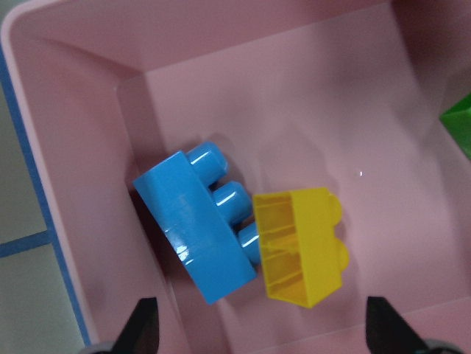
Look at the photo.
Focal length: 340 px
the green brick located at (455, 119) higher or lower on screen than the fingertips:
Higher.
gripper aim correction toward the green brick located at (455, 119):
Right 13.3 centimeters, then up 8.8 centimeters.
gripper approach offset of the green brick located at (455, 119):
8.0 centimeters.
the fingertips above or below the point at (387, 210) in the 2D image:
Below.
